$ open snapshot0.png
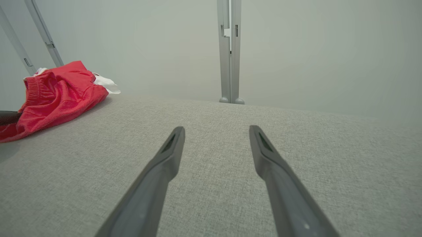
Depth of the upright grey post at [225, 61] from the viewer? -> It's about 60.2 cm away.
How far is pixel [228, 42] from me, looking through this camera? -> Approximately 56.4 cm.
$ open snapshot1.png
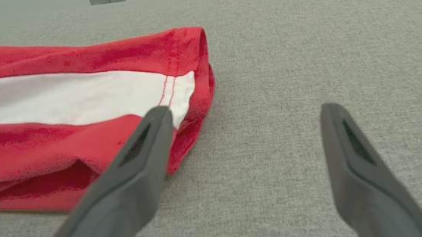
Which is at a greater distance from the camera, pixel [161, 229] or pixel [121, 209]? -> I think pixel [161, 229].
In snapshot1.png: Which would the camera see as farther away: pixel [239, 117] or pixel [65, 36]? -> My answer is pixel [65, 36].
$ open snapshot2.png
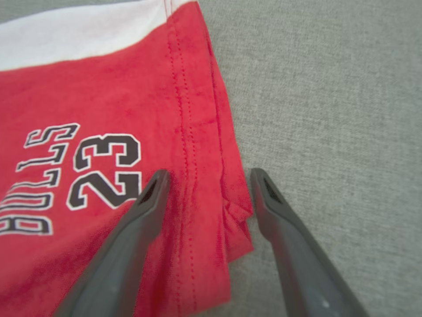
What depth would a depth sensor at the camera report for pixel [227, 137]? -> Close to 10.6 cm.
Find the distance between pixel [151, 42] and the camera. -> Maybe 11.8 cm.
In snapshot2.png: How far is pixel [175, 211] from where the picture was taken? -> 9.3 cm from the camera.
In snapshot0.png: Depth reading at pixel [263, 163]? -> 8.3 cm, roughly.
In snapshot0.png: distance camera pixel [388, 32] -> Roughly 40.3 cm from the viewpoint.
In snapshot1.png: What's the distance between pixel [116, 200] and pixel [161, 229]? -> It comes to 11.5 cm.
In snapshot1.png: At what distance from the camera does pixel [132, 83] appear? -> It's roughly 21.2 cm from the lens.
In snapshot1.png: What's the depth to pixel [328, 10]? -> The depth is 32.8 cm.
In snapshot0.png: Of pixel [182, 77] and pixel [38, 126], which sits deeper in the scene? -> Pixel [182, 77] is further.
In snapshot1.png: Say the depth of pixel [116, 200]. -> Pixel [116, 200] sits about 7.9 cm away.
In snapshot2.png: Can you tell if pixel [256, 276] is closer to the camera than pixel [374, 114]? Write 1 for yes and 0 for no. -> 1
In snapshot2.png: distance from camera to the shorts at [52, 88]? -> Roughly 11.6 cm from the viewpoint.
